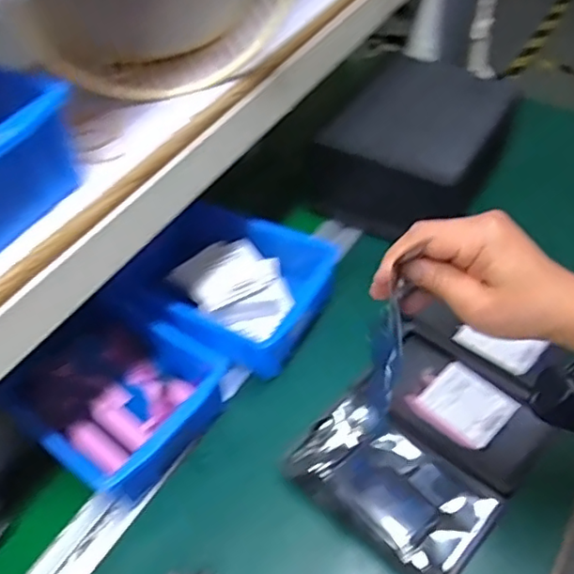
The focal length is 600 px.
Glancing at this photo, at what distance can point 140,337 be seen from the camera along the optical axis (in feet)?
1.761

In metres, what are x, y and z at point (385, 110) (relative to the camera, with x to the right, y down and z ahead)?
(0.108, -0.191, 0.656)

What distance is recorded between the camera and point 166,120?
1.396 feet

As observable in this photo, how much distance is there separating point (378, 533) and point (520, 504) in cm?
11.5

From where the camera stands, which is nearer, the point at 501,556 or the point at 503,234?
the point at 503,234

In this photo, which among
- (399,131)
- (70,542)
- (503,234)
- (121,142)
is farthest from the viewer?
(399,131)

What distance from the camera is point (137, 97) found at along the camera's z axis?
434mm

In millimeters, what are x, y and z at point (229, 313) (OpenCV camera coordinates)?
(-53, 25, 558)

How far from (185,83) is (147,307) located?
20.0 centimetres

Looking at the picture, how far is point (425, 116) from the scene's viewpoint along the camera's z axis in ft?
2.120

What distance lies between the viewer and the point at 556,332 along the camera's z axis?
353 mm

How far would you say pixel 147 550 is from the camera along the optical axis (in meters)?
0.464

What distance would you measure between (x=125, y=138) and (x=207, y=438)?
257 millimetres

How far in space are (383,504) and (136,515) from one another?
0.199 m

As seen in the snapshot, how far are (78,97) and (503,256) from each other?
297 millimetres

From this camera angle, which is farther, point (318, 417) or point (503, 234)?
point (318, 417)

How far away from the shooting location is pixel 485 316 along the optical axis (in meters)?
0.353

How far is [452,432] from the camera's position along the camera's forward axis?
1.629ft

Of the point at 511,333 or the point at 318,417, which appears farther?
the point at 318,417

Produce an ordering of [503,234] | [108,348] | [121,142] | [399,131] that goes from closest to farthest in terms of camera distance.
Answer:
1. [503,234]
2. [121,142]
3. [108,348]
4. [399,131]

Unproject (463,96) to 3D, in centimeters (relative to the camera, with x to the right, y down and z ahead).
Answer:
(19.6, -20.9, 66.3)

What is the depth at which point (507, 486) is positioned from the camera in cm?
45.4

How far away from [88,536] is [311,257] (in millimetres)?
311
